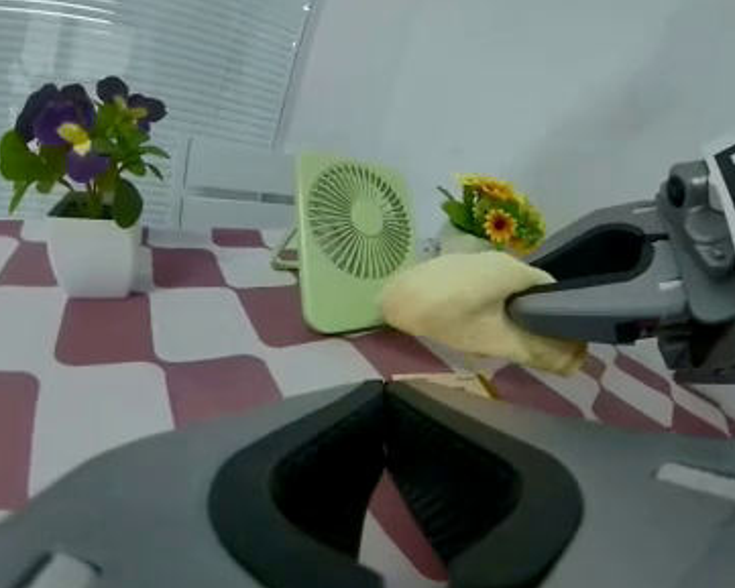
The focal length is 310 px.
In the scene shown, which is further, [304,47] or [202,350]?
[304,47]

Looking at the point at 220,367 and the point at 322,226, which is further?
the point at 322,226

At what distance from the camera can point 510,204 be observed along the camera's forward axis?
356mm

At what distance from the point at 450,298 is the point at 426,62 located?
71.3 centimetres

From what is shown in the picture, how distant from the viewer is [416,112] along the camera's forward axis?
0.652 m

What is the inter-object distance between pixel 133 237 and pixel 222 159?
505 millimetres

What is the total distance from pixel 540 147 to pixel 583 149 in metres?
0.076

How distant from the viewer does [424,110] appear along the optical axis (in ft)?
2.071

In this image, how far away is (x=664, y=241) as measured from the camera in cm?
12.9

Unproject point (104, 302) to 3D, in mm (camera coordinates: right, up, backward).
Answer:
(-196, -14, -194)

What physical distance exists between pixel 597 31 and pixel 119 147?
0.668m

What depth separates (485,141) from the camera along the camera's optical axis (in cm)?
52.4

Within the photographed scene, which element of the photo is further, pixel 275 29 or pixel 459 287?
pixel 275 29

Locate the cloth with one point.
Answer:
(475, 302)

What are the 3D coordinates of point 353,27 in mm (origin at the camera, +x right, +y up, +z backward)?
(-43, 659, -587)

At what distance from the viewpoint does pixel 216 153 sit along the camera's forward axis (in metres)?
0.576

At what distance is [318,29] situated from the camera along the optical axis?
0.558 metres

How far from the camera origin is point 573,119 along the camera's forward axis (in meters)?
0.390
